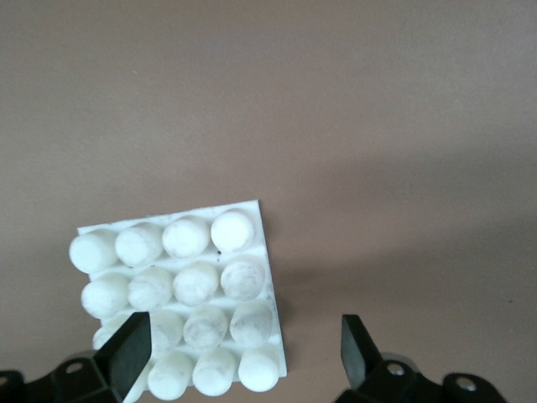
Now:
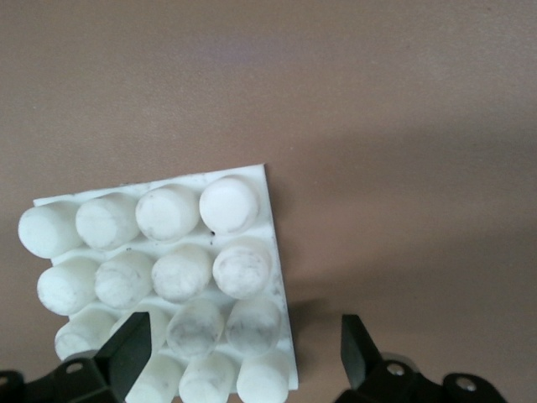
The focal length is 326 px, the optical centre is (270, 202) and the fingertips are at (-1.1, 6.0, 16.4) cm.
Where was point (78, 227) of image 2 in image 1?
[117, 249]
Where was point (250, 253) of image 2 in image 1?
[249, 267]
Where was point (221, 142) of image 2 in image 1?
[225, 183]
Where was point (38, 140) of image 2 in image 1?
[82, 182]
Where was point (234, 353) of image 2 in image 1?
[236, 345]
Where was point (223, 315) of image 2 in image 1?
[227, 316]
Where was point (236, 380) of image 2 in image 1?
[238, 367]
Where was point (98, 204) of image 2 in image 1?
[134, 231]
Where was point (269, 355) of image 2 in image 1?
[264, 347]
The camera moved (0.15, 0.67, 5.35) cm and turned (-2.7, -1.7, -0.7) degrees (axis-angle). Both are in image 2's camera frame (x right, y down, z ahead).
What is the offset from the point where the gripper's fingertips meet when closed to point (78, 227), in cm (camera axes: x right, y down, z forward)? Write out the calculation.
Same point in image 1: (117, 249)
Lens distortion: small
With the camera's turn undone = (117, 249) rotated by (2.7, 1.7, 0.7) degrees = (129, 231)
Parallax in x = 129 - 78 = 51 px
Pixels from centre = 129 - 270 = -141 px
Depth = (focal length * move right - pixels from centre * move ahead) / parallax = (326 * 0.15 - (-141) * 5.35) / 51 = (48.9 - (-754.35)) / 51 = 803.25 / 51 = 15.8 cm
Right of the camera ≈ -9.5 cm
Down from the camera ≈ 1.2 cm
Offset = (right, down, depth) - fingertips = (-9.5, 1.2, 15.8) - (-1.1, 6.0, 16.4) = (-8.4, -4.8, -0.6) cm
If I closed now, would that point be between the fingertips? no
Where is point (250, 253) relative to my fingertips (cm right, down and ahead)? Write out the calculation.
Same point in image 1: (249, 267)
Lens distortion: small
With the camera's turn undone = (249, 267) rotated by (2.7, 1.7, 0.7) degrees = (258, 251)
Parallax in x = 258 - 250 = 8 px, too small to triangulate
Depth ≈ 15.4 cm
Right of the camera = (x - centre x) * depth / focal length = (250 - 270) * 15.4 / 326 = -0.9 cm
Down from the camera = (y - centre y) * depth / focal length = (253 - 202) * 15.4 / 326 = 2.4 cm
Offset = (right, down, depth) - fingertips = (-0.9, 2.4, 15.4) - (-1.1, 6.0, 16.4) = (0.2, -3.6, -1.0) cm
If I closed now, would that point be between the fingertips? no
